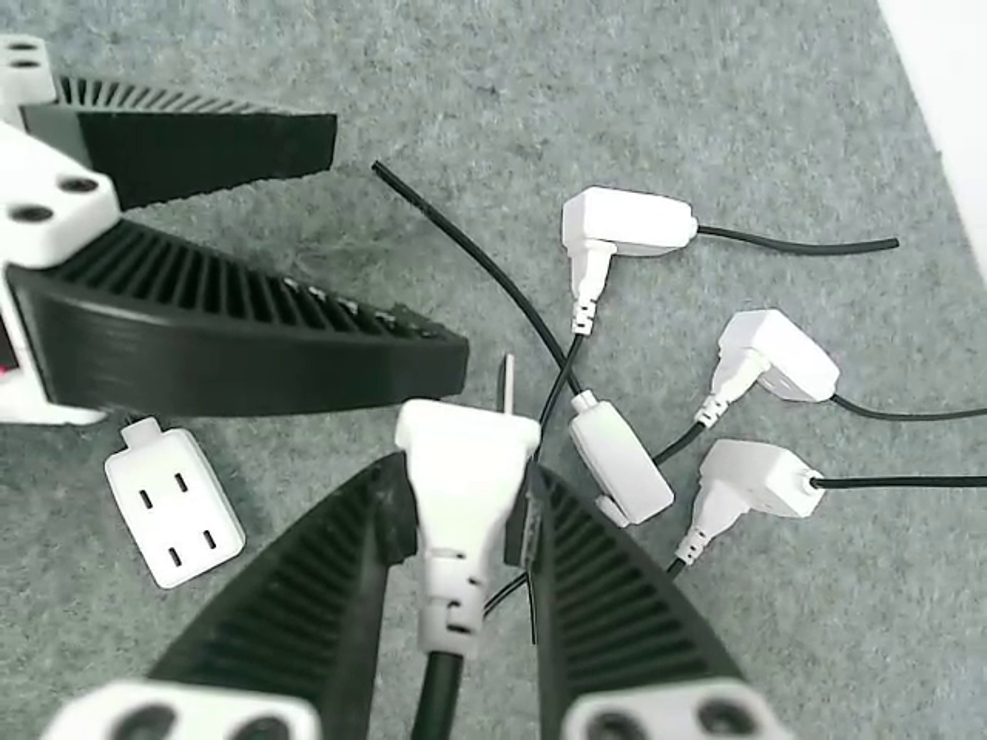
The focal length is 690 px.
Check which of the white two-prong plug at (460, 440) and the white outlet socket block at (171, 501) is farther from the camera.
the white outlet socket block

